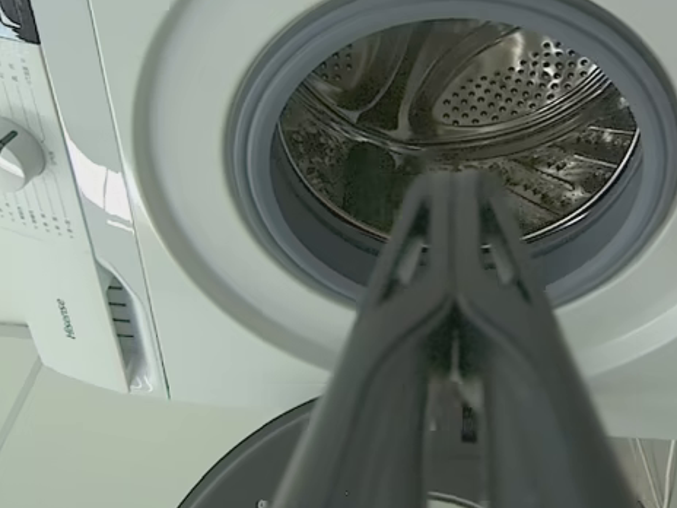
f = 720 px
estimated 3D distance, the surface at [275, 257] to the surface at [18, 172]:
20.2cm
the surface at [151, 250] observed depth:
60.3cm
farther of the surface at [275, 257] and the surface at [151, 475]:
the surface at [151, 475]
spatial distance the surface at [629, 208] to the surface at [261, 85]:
29.5cm
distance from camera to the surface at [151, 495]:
139.7cm
